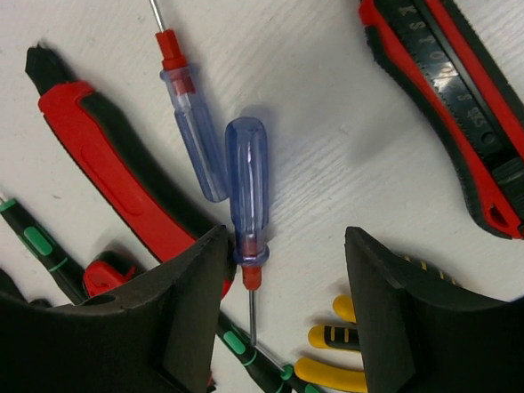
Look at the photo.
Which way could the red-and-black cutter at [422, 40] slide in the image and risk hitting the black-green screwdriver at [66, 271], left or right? left
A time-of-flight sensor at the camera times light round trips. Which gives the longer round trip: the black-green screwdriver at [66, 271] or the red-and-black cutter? the black-green screwdriver
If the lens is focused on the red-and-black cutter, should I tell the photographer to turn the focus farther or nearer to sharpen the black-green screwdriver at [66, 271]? farther
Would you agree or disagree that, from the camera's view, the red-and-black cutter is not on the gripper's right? disagree
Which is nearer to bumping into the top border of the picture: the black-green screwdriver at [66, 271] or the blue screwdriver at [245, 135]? the blue screwdriver
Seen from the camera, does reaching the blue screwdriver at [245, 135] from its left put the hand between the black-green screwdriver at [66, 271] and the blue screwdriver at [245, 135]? yes
